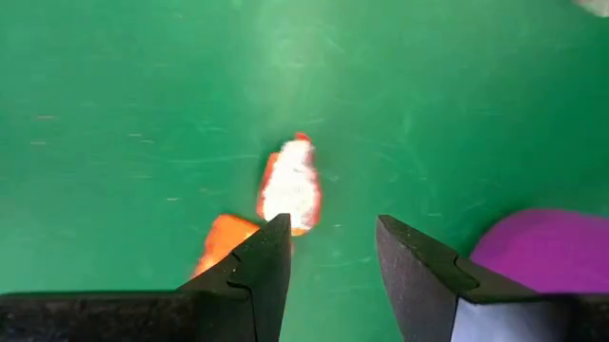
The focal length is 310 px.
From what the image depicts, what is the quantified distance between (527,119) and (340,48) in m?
0.169

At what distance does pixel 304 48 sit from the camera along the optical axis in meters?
0.190

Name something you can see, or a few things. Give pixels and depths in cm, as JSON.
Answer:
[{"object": "red-orange wrapped candy", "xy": [290, 185], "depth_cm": 18.6}]

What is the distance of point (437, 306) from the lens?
0.067 m

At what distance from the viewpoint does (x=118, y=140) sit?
176mm

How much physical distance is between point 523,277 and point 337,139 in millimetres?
155

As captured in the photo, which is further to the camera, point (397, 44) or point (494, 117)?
point (494, 117)

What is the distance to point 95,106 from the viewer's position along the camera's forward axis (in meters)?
0.169

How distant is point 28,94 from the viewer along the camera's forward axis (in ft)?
0.526

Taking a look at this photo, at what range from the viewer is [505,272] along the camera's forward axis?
0.218 m

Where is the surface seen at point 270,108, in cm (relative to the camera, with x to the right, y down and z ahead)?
(-2.3, -4.1, 19.4)

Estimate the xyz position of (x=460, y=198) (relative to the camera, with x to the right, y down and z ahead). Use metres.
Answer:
(0.124, 0.020, 0.249)

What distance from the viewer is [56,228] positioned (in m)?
0.180

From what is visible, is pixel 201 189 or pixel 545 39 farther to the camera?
pixel 545 39

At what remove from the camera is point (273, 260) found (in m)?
0.074

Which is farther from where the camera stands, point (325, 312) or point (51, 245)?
point (325, 312)

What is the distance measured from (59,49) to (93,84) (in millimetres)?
21

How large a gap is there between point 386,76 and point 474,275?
16.9cm
